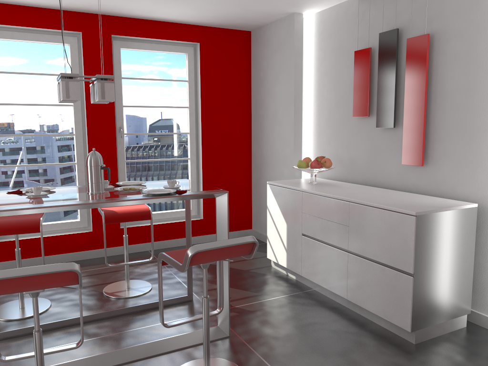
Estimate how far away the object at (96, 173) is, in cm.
271.3
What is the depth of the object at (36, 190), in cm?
261.6
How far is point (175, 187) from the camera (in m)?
2.89
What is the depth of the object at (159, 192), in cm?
267.0
